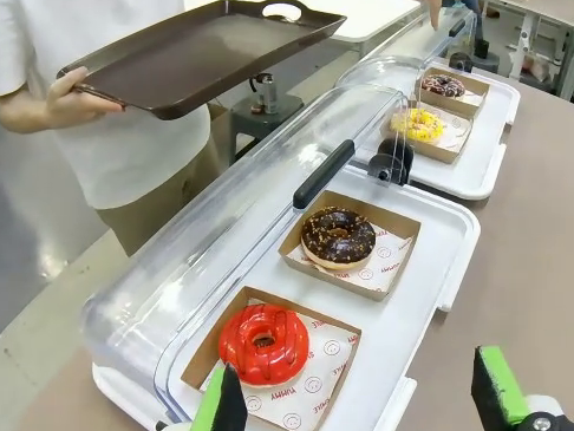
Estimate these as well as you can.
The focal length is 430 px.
In camera coordinates, the surface at (131, 96) has a depth of 50.0 cm.
The picture puts the surface at (178, 276) at a depth of 29.8 cm.
The distance from the camera to the surface at (550, 376) comes out to 40.0 cm.
Between the surface at (131, 96) and the surface at (437, 302), the distance is 44.2 cm.
As the crow flies, the surface at (486, 82) to the surface at (178, 276) is 84.4 cm.
The depth of the surface at (319, 428) is 37.8 cm.
